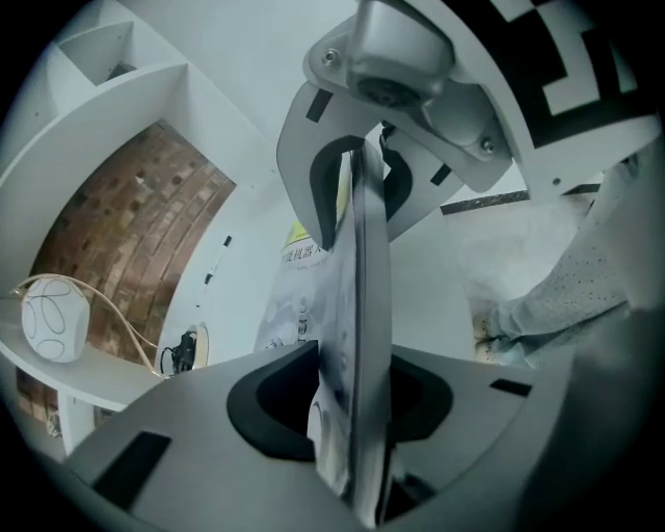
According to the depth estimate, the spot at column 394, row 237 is 12.3 cm from the camera.
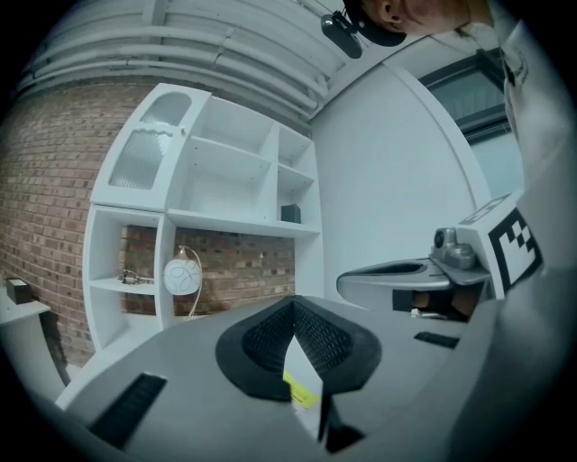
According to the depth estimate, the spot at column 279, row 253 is 90.1 cm from the camera.
